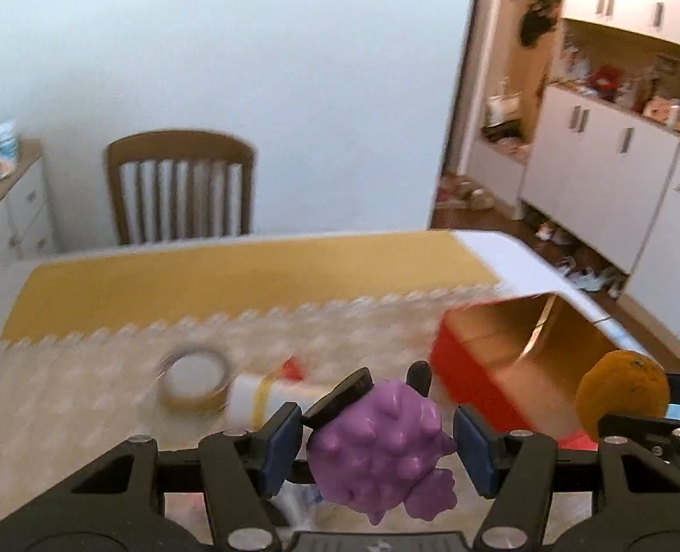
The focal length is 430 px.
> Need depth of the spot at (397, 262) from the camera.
61.4 centimetres
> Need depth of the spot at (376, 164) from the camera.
138.0 centimetres
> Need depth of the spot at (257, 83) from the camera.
112.2 centimetres
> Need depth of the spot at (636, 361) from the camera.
17.4 centimetres
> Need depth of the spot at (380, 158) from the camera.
137.5 centimetres
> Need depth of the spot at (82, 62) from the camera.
90.7 centimetres
